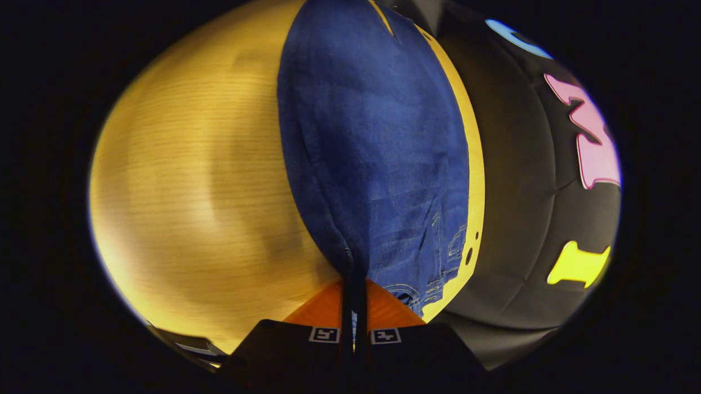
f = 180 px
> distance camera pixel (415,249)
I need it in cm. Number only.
17.0
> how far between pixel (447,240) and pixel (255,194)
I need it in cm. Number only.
25.2
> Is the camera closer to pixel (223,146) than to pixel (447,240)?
Yes
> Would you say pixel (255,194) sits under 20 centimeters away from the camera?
Yes
